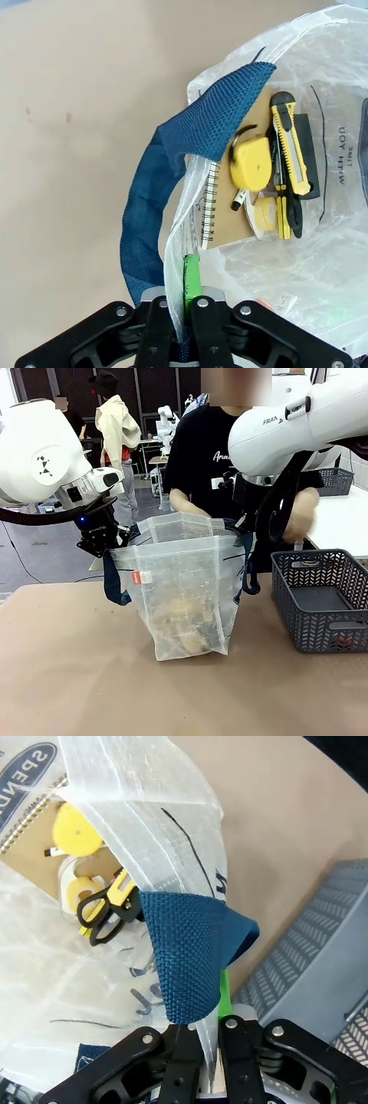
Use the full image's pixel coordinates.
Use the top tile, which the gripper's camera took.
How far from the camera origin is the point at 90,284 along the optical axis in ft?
1.201

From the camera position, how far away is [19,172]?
326 millimetres

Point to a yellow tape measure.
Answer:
(250, 163)

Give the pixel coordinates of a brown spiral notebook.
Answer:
(226,217)

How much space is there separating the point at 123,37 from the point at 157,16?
57 mm

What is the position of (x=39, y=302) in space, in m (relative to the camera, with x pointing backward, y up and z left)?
(-0.352, -0.177, 0.218)

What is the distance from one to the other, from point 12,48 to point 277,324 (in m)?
0.419

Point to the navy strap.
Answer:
[174,153]

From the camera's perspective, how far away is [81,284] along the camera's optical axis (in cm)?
36.3

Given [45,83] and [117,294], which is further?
[117,294]

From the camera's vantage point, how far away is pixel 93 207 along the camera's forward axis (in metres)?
0.354

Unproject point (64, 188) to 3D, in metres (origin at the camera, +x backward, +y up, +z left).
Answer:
(-0.342, -0.006, 0.158)

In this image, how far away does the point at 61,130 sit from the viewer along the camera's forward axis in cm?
33.2

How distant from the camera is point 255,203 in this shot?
0.382m

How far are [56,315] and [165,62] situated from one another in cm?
40.1

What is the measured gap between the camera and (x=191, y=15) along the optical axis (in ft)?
1.133

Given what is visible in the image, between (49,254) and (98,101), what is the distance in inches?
8.62

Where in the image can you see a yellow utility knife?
[290, 147]

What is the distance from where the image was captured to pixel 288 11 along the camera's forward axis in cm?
37.3
